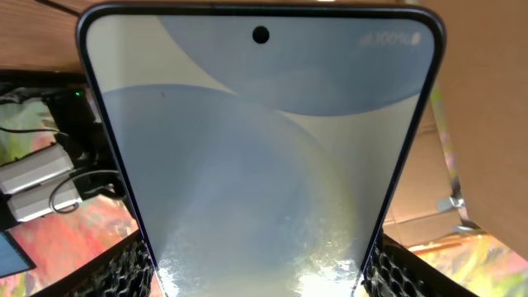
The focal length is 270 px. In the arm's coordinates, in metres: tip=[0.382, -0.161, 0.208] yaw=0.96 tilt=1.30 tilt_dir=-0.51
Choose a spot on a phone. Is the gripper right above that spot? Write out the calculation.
Phone: at (261, 98)
Where the gripper would land: (262, 243)
Offset right in the picture: about 0.018 m
Offset up in the picture: about 0.027 m
Picture right, in the arm's axes = (cos(yaw), sin(yaw)) = (cos(0.96), sin(0.96)) = (0.574, 0.819)
Picture up, in the arm's axes = (-sin(yaw), cos(yaw)) = (-0.819, 0.574)
Move = offset right * picture right + offset up * picture up = 0.018 * (0.574, 0.819) + 0.027 * (-0.819, 0.574) = (-0.012, 0.030) m
Target = tip + move = (0.382, -0.161) + (-0.012, 0.030) = (0.370, -0.131) m
Length of the move = sqrt((-0.012)^2 + 0.030^2) = 0.032 m
Lined up (within 0.02 m)? 0.032 >= 0.02, so no
